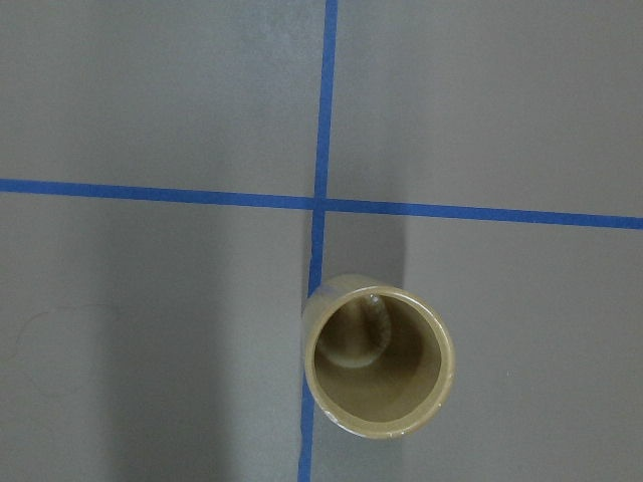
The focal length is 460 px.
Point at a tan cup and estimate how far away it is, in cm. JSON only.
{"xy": [378, 346], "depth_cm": 37.1}
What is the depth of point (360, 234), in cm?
37.9
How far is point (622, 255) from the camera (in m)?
0.395
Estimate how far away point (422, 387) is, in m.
0.271
